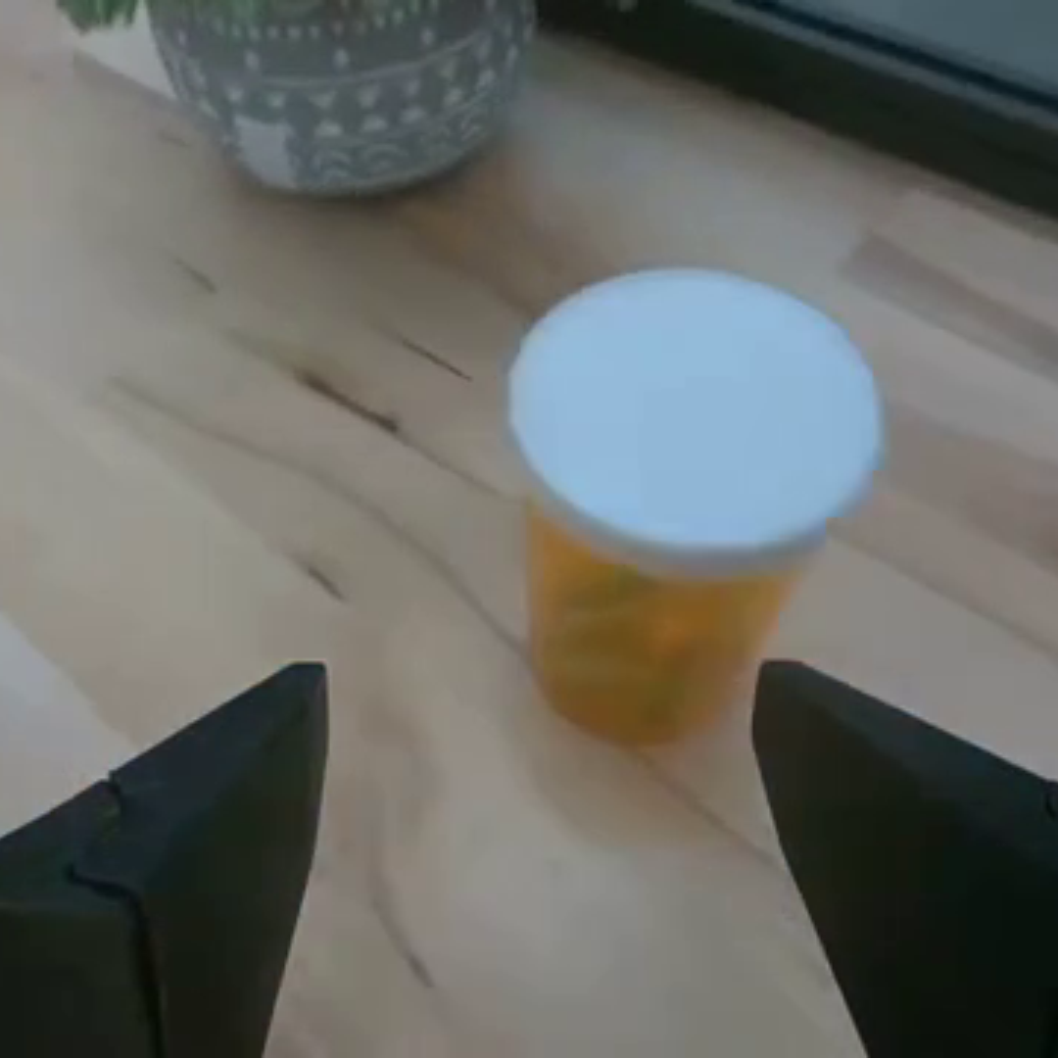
Vertical direction in the photo, the potted plant to the white cap @ column 695, row 407: down.
To reach the white cap @ column 695, row 407, the potted plant would have to move horizontally in the image, toward the right.
the depth move for the potted plant to reach the white cap @ column 695, row 407, relative to the camera, is closer
